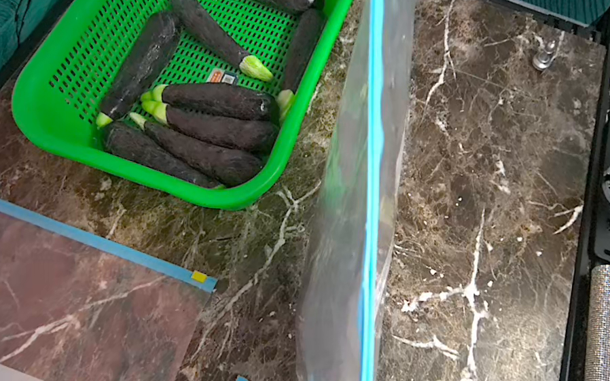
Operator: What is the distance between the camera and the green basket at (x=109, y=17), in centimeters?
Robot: 56.9 cm
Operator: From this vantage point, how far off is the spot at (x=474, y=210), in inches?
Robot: 20.7 in
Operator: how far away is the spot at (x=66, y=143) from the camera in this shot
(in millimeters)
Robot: 461 mm
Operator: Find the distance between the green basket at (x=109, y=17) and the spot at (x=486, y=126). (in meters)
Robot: 0.467 m
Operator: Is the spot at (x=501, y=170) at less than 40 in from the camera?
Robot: yes
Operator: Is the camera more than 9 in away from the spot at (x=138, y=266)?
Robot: yes
